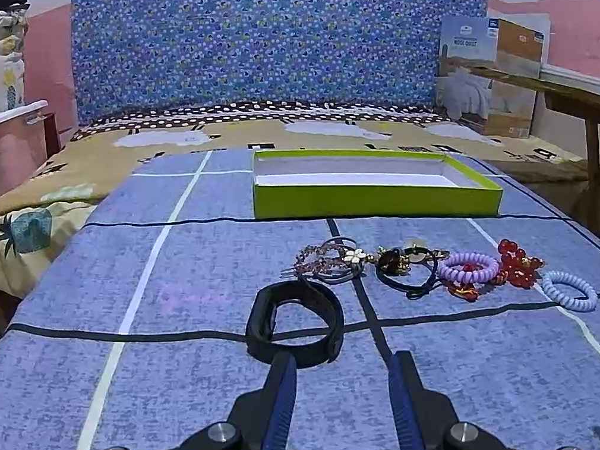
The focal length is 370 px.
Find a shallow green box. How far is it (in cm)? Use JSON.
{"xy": [429, 190], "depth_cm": 36.6}
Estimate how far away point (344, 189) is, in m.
0.348
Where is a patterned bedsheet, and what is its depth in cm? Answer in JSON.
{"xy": [126, 343], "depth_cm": 18.7}
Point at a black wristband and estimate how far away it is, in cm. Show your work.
Pixel: (310, 295)
Endpoints: (249, 316), (344, 330)
Size in the image = sqrt((344 - 249)^2 + (330 - 316)^2) = 96 px
True size ≈ 5.4 cm
Depth = focal length * true size / size in the image = 370 * 5.4 / 96 = 20.8 cm
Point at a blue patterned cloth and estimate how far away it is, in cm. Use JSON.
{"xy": [238, 16], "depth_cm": 121.0}
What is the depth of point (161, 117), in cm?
121.4
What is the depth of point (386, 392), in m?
0.175
